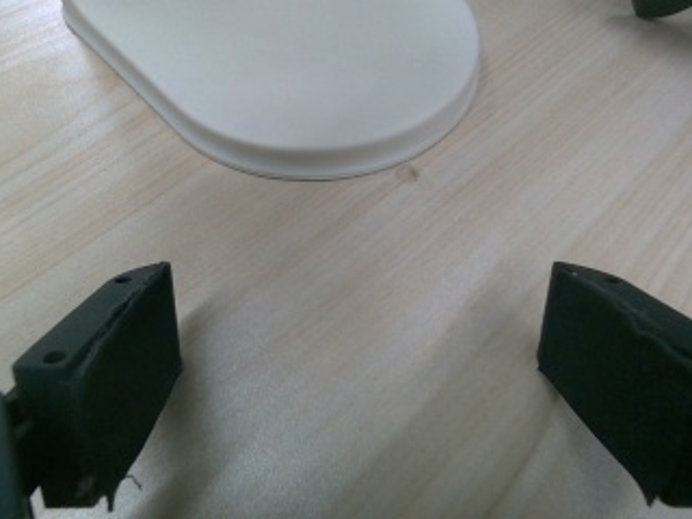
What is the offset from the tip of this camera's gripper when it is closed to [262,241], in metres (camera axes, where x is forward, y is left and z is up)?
(0.004, 0.023, 0.012)

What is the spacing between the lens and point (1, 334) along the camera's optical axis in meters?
0.101

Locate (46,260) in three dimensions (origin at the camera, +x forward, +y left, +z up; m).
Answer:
(0.111, 0.074, 0.000)

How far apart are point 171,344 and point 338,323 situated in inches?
1.56

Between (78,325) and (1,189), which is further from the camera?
(1,189)

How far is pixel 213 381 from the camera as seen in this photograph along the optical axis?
100 mm

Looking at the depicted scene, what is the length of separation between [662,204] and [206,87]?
0.425 feet

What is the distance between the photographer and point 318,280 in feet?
0.374

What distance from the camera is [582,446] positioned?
100mm

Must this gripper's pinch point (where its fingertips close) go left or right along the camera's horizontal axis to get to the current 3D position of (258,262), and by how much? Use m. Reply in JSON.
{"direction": "left", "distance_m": 0.023}

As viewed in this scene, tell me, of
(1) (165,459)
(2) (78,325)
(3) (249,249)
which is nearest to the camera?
(2) (78,325)

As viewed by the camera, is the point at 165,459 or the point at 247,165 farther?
the point at 247,165

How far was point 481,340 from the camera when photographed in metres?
0.110

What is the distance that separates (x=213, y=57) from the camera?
0.135m

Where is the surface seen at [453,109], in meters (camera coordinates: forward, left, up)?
(0.139, -0.031, 0.044)

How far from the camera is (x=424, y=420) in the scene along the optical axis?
10.0 cm

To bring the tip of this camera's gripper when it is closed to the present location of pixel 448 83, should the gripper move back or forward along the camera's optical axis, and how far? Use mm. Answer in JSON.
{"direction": "forward", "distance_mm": 25}

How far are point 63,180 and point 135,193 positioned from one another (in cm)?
2.1

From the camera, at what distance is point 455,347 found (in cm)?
10.9

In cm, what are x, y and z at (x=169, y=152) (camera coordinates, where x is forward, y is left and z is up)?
(13.0, 5.0, 3.0)

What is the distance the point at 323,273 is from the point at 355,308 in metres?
0.012

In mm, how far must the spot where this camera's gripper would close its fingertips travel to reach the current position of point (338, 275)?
5

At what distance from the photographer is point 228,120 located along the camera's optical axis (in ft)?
0.407

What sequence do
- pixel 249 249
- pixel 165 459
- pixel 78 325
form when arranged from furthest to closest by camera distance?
pixel 249 249 → pixel 165 459 → pixel 78 325

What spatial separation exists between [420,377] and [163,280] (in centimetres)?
5.9

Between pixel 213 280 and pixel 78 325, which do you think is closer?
pixel 78 325

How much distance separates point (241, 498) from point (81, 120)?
114 mm
